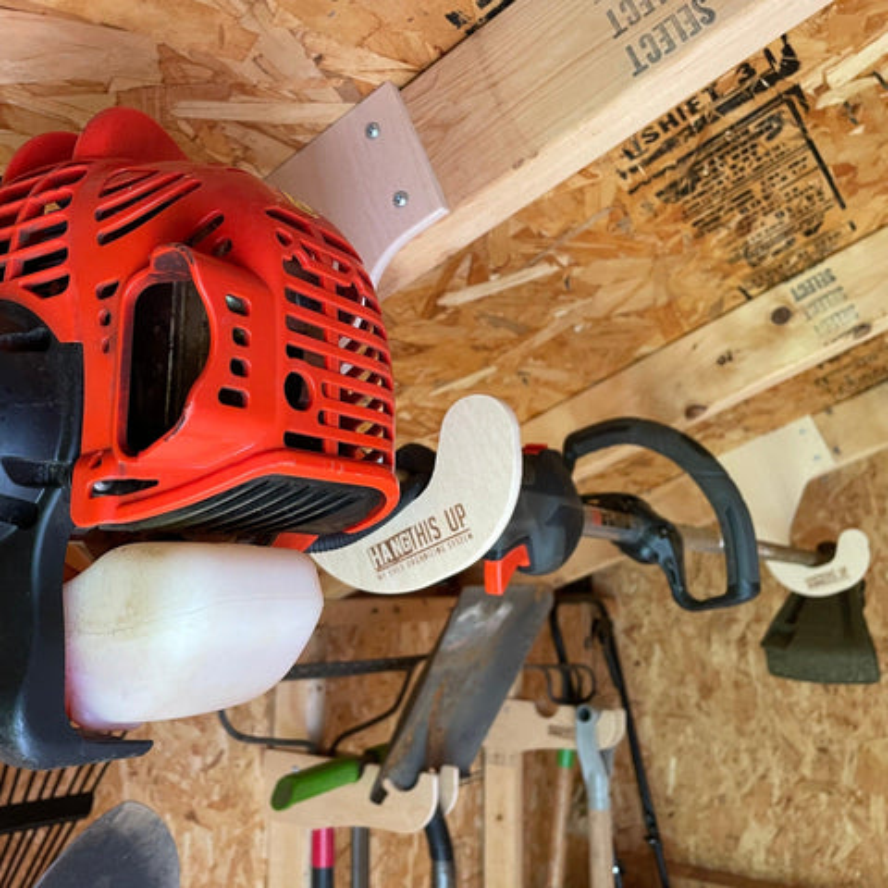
From the look of it, the black rubber grip is 44.6 in from the camera.
